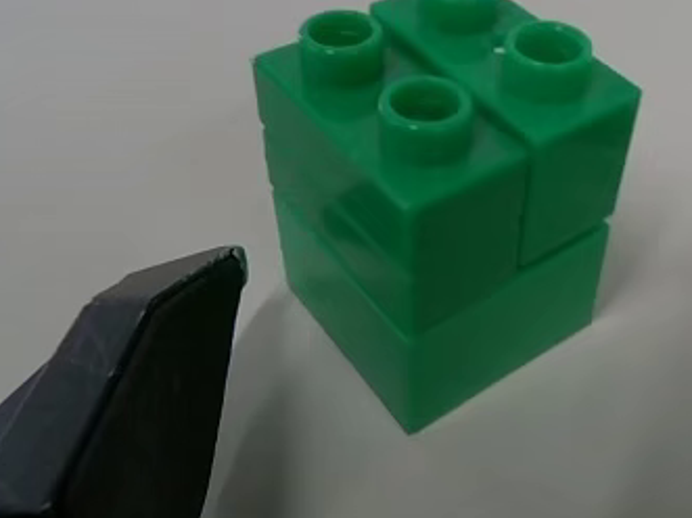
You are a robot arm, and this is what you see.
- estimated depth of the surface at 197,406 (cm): 9
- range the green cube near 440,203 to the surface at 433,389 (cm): 3
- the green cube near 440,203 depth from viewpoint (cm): 8
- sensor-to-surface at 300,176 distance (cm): 10
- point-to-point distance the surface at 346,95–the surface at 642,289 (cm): 5
